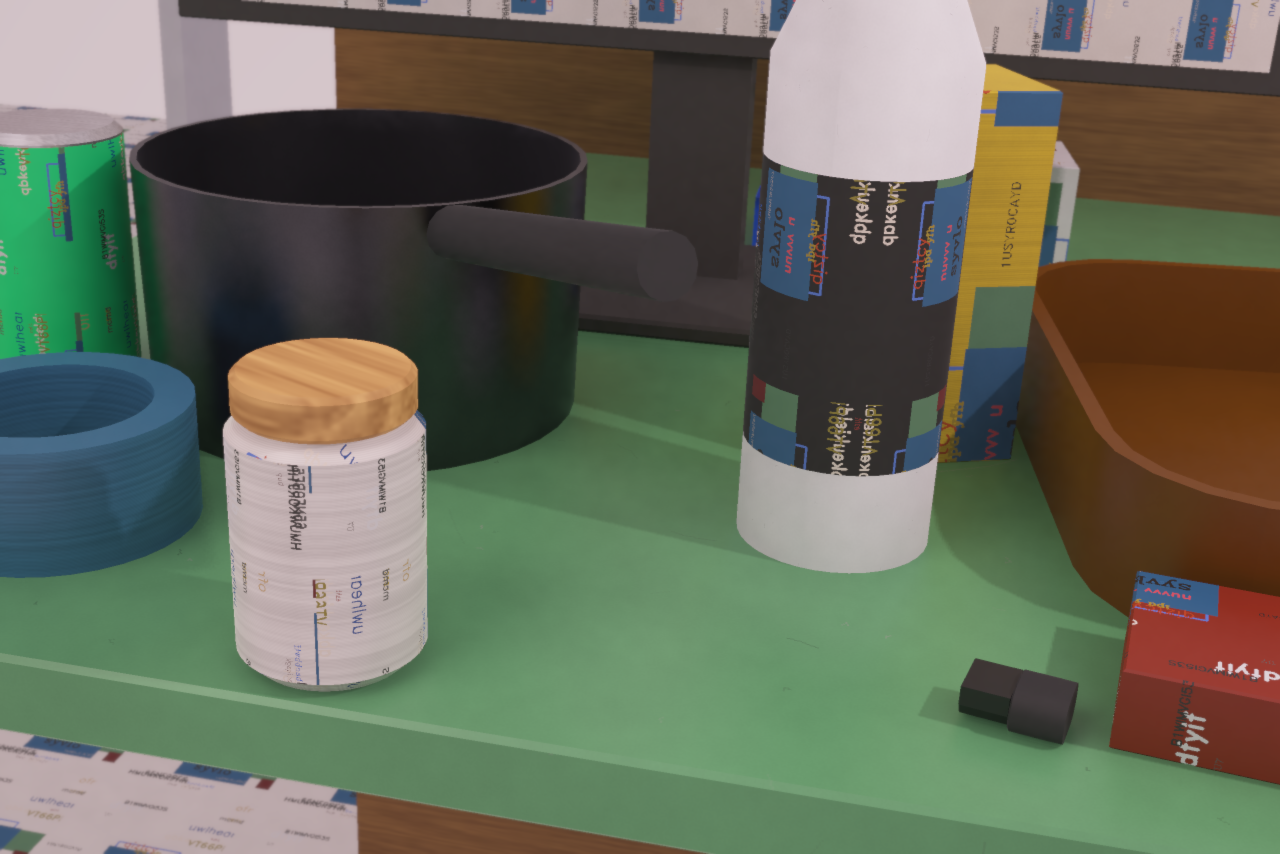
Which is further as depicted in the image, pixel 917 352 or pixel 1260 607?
pixel 917 352

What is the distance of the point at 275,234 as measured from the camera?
2.029ft

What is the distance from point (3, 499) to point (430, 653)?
16.3cm

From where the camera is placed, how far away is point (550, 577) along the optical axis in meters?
0.582

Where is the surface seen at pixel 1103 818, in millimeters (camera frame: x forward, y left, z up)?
(458, -134, -114)

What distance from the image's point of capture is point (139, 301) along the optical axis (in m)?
0.860

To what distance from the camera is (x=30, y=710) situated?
1.707 feet

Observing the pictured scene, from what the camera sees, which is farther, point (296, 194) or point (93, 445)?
point (296, 194)

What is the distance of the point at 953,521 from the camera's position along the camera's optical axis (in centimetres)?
64.3

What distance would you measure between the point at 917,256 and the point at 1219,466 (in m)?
0.231

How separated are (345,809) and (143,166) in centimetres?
139.0

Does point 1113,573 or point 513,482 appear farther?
point 513,482

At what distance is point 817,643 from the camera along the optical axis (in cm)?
54.6

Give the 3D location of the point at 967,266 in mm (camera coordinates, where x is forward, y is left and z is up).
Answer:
(664, -138, 67)

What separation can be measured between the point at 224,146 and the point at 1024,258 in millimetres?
381

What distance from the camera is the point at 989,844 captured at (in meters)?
0.458

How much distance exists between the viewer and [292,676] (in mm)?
496
